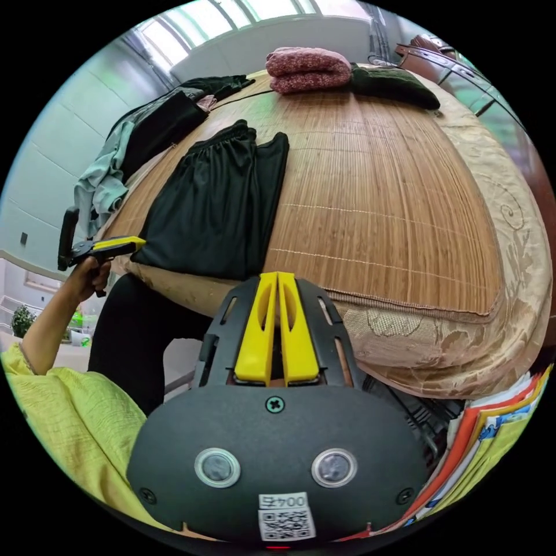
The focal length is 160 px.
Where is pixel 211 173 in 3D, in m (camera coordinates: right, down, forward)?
(-0.150, -0.239, 0.296)

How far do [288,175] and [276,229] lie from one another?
0.13 meters

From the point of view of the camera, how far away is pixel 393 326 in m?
0.18

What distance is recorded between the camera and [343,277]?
0.708 feet

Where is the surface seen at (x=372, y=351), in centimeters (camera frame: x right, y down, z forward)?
(14.7, 11.0, 21.0)

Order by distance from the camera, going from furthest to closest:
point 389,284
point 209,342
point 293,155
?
point 293,155
point 389,284
point 209,342

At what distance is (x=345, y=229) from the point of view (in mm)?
232

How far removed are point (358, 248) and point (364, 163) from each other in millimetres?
205

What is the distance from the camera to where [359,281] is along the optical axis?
0.683 feet

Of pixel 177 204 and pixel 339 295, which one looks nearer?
pixel 339 295

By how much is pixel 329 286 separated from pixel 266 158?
0.31 metres

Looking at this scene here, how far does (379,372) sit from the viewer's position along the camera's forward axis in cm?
26.7

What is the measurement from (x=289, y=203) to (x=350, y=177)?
13.2 centimetres

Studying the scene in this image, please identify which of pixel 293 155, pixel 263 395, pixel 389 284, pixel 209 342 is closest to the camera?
pixel 263 395

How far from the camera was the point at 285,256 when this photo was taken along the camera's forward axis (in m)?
0.25

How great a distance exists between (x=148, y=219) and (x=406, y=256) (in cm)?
63.1

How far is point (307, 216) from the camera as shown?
253 mm

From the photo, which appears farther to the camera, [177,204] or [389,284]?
[177,204]

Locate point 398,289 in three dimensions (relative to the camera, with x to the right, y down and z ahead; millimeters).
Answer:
(169, 13, 188)

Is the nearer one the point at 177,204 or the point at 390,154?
the point at 390,154

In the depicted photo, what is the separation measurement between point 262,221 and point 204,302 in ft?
0.62

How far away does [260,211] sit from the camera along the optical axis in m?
0.26

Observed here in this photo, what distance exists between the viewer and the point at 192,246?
27.2 cm
